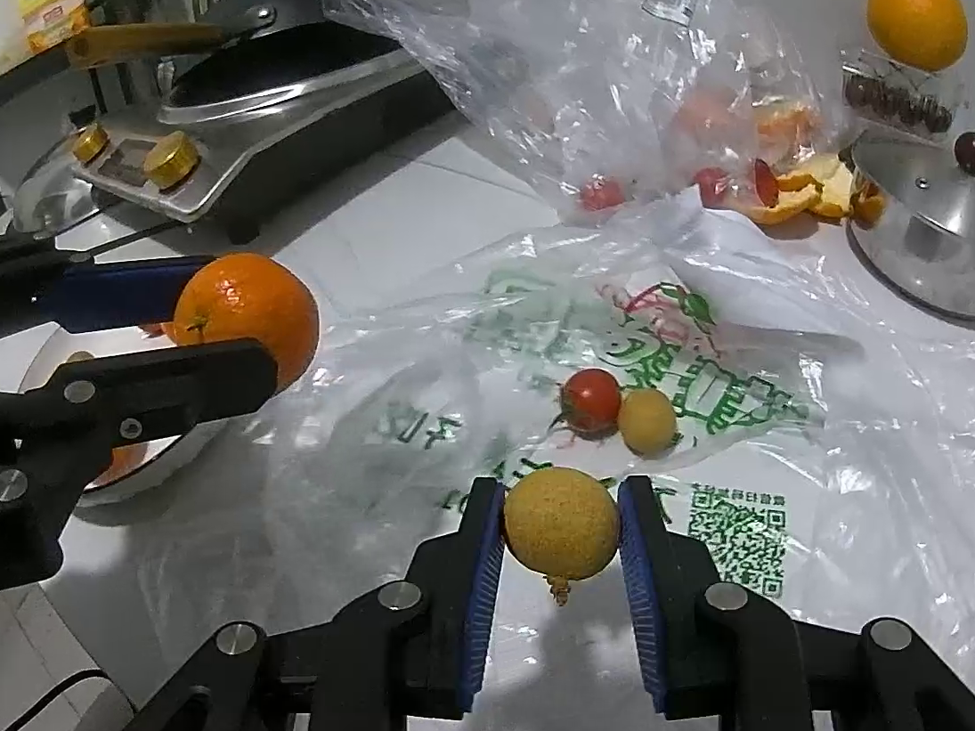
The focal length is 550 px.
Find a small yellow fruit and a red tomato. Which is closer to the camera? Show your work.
Small yellow fruit: at (561, 523), depth ~ 10.9 cm
Red tomato: at (590, 401), depth ~ 22.7 cm
Depths: 10.9 < 22.7
Closer to the camera: small yellow fruit
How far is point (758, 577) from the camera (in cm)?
18.7
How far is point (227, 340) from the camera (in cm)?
10.9
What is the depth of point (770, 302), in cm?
21.9
